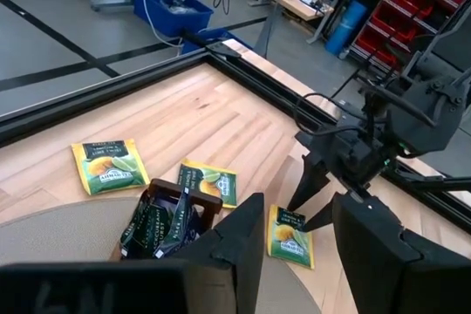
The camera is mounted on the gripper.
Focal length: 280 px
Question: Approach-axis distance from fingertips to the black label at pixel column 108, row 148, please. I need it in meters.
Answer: 0.220

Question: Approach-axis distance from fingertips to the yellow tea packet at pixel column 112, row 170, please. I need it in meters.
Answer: 0.191

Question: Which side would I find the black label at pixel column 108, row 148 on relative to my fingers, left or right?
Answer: left

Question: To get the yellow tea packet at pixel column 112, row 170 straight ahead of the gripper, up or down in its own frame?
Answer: down

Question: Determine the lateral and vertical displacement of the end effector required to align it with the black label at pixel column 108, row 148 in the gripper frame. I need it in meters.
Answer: left by 0.207, then down by 0.046

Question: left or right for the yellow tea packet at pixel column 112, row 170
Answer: left

